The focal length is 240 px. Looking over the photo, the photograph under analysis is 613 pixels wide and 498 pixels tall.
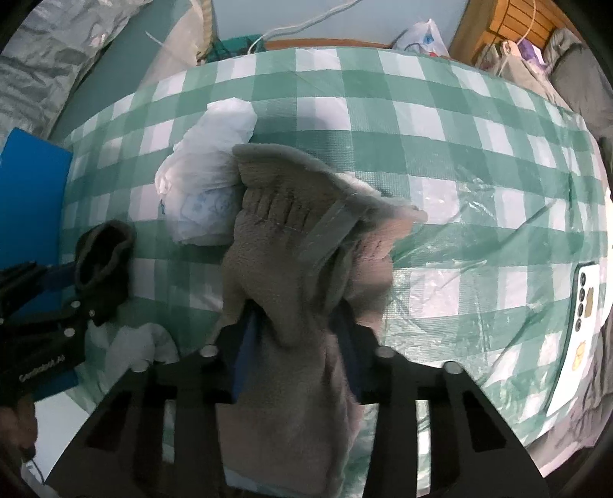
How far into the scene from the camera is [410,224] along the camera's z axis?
109 millimetres

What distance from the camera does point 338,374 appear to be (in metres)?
0.109

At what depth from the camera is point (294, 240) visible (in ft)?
0.366

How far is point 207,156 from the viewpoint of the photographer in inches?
4.17

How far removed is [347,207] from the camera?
9.4cm

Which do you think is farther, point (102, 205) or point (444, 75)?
point (102, 205)

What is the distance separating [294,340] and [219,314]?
0.055 meters

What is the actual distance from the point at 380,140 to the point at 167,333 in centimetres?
18.8

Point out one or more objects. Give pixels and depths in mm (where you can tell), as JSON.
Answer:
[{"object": "crumpled white scrap", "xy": [130, 344], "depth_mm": 106}, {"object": "grey fleece glove", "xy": [302, 268], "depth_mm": 110}, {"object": "phone", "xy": [582, 318]}]

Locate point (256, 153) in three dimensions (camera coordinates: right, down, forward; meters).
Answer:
(-0.018, -0.042, 0.099)

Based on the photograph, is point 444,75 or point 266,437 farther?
point 444,75

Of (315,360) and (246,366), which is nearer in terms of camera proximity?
(246,366)

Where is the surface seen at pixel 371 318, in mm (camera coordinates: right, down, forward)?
(39, 38, 117)

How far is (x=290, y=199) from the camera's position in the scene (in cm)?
10.9

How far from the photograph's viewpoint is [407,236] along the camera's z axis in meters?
0.126

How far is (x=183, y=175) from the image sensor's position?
0.344 feet

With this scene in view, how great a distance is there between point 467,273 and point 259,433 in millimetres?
153

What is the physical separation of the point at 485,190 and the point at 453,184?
2.8 cm
